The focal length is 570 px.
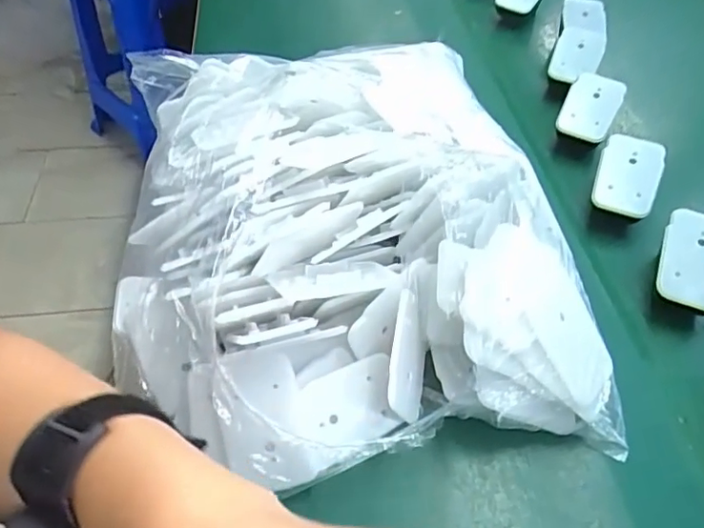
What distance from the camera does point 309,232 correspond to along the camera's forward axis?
0.316 m

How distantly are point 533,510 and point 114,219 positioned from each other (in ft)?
4.146

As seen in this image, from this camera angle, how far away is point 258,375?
0.972 ft

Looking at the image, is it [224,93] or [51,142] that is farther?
[51,142]

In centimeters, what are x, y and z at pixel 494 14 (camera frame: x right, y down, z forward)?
(15.4, -27.0, 61.9)

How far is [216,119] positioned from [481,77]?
1.267 ft

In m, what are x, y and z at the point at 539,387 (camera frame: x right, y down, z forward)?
(0.096, 0.063, 0.294)

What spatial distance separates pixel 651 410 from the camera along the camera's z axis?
1.098 ft

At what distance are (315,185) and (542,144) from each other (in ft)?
0.853

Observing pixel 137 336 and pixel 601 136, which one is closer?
pixel 137 336

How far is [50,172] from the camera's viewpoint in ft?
4.764

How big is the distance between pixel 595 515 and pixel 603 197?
0.223m

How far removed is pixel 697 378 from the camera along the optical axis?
1.152 ft

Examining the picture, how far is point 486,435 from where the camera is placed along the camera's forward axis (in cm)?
31.9

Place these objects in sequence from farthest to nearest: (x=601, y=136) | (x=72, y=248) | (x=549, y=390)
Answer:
(x=72, y=248)
(x=601, y=136)
(x=549, y=390)

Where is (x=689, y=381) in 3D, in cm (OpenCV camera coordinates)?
(20.7, 7.2, 35.0)

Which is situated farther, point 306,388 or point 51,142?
point 51,142

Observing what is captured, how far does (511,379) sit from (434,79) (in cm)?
21.2

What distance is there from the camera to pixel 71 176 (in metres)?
1.425

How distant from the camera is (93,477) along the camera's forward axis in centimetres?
21.2

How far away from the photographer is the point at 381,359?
0.326 metres

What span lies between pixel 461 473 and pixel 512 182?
0.166 meters

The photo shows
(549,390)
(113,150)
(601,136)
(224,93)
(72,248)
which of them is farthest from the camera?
(113,150)
